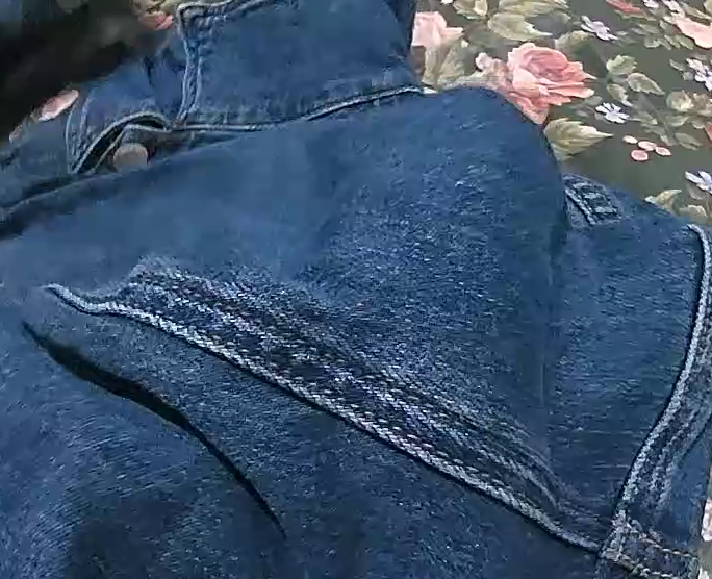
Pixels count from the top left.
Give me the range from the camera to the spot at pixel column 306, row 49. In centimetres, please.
27.0

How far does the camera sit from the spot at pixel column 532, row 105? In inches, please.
10.7

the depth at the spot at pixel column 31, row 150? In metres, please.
0.323

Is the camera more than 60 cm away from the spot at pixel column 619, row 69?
no

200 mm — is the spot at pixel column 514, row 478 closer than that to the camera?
yes

